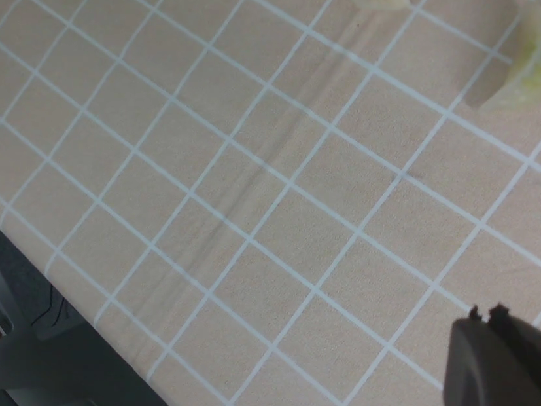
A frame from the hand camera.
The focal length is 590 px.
Checking: how far is the spot at 173,64 from my camera right now, in millimeters?
384 mm
Checking: how far is the spot at 191,275 from my camera right now, in millimeters?
352 mm
Checking: how far is the spot at 63,251 from my camera right now, in millimeters?
378 mm
Checking: how far is the spot at 335,313 from my camera right now, in millimeters?
326 mm
Checking: how far is the spot at 266,30 from my camera right now, in millimeters?
371 mm
